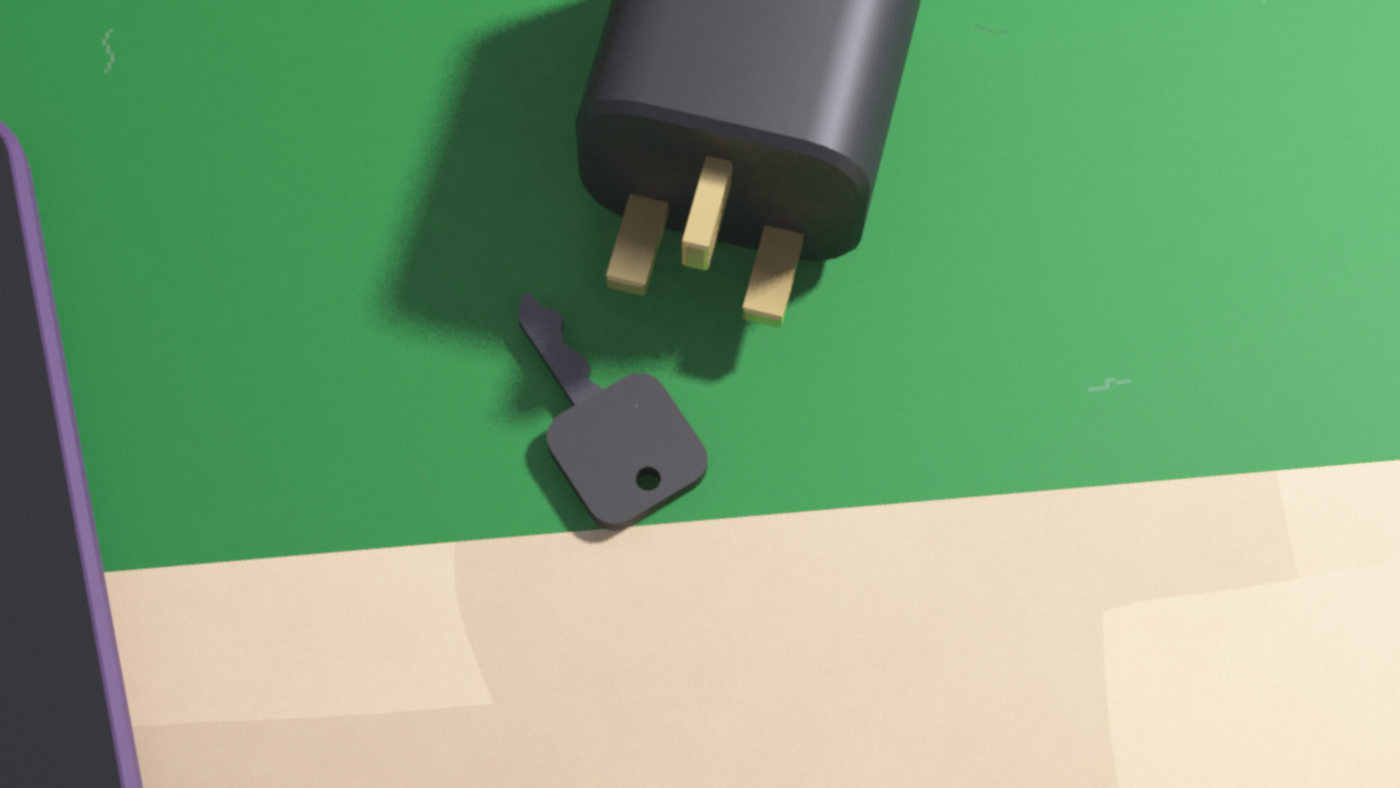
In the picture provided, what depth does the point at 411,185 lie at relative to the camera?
0.399 meters

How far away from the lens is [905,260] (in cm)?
39.5

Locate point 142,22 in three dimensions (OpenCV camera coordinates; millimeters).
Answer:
(-94, -63, 409)

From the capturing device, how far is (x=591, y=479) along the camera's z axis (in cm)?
37.6

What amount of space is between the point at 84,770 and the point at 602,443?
92mm

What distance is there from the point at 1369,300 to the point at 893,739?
0.354ft

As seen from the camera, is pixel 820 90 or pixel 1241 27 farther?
pixel 1241 27

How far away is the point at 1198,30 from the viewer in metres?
0.412

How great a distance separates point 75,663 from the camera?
14.14 inches

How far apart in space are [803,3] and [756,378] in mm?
60

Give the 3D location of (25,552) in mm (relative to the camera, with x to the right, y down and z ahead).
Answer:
(-102, 24, 366)

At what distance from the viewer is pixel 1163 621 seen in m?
0.373

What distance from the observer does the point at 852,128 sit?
361 millimetres

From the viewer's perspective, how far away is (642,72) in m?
0.362

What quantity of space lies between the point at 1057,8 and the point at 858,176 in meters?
0.070

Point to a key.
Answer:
(613, 431)

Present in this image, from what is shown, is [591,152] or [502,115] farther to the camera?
[502,115]
